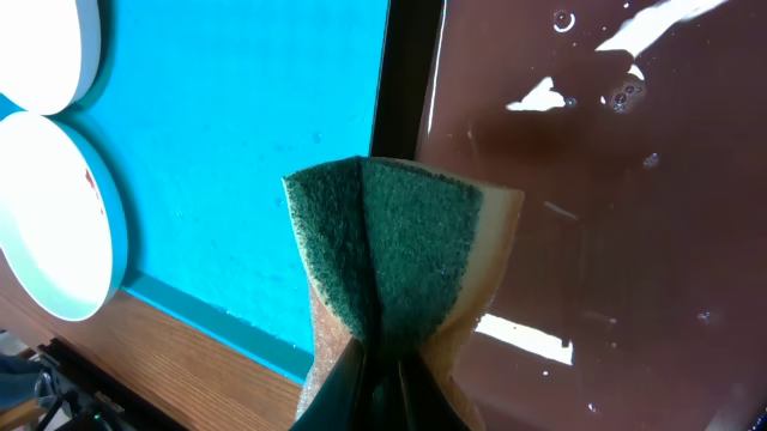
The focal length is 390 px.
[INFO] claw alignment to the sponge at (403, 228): Right: 0.5 centimeters and up: 3.1 centimeters.
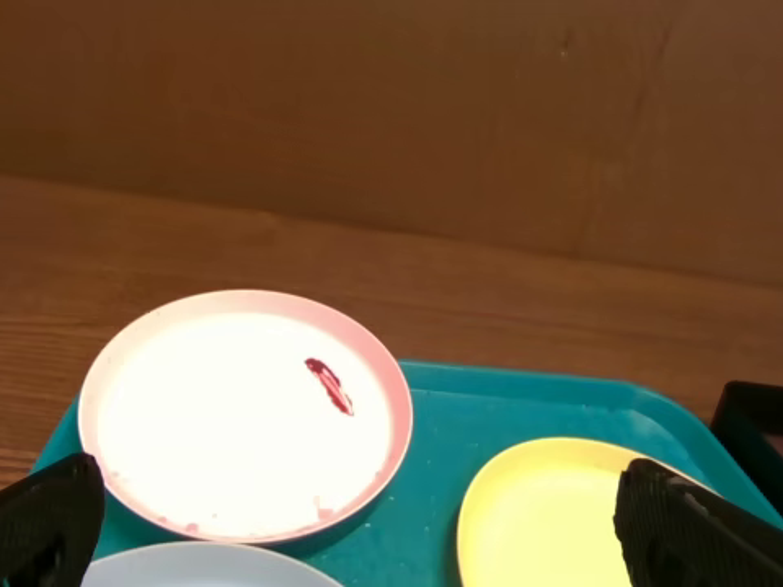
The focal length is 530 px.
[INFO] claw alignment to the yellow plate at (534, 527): Right: 9.4 centimeters and down: 16.7 centimeters.
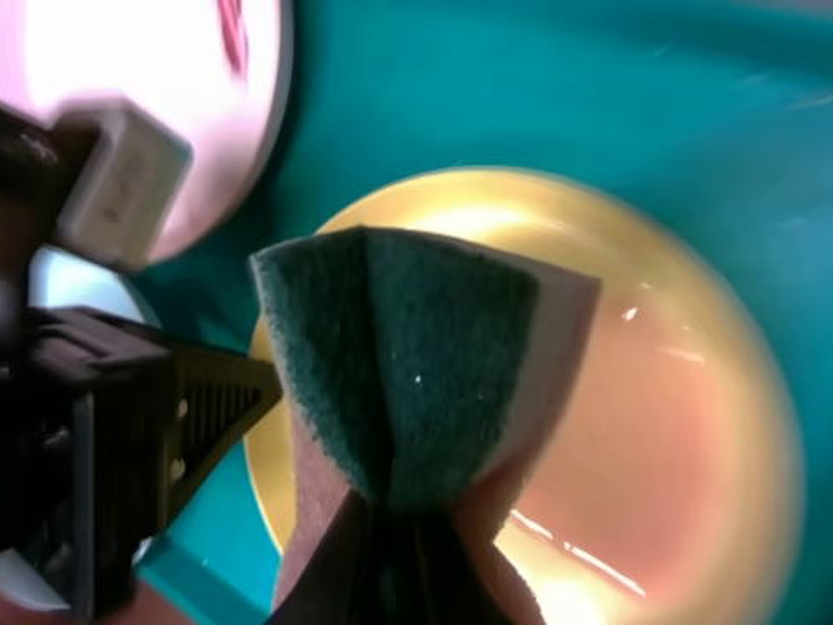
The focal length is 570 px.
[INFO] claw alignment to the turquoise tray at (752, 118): Right: 10.7 centimeters and up: 5.4 centimeters.
